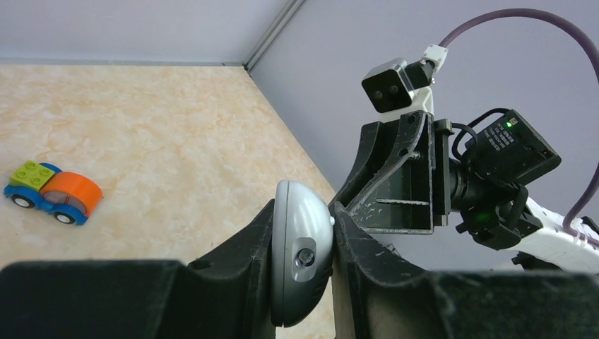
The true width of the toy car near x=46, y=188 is 5.5 cm.
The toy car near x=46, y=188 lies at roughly 38.3 cm from the camera.
